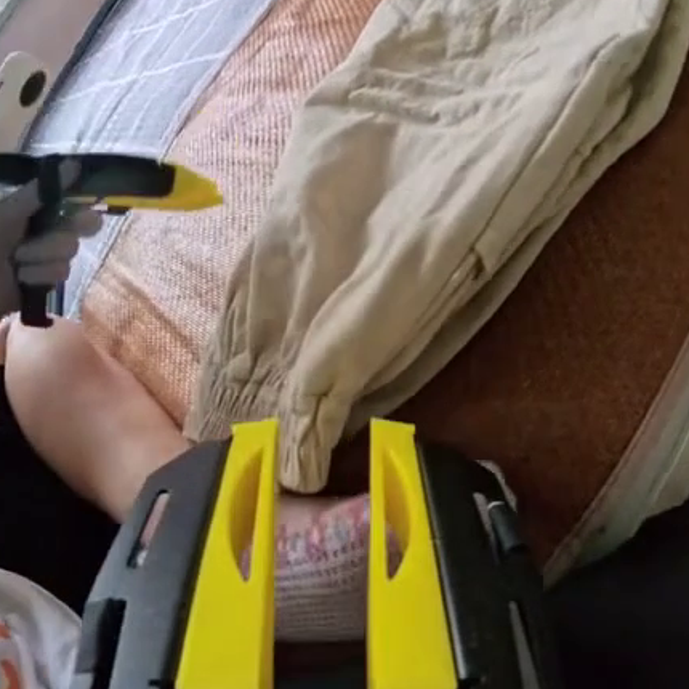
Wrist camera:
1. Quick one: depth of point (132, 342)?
48.3 centimetres
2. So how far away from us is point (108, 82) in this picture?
103.5 centimetres
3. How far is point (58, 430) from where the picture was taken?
34.1 centimetres
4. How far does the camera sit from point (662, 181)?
22.4 centimetres
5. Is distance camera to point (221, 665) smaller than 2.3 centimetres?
no
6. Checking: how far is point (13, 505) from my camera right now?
32.5 centimetres
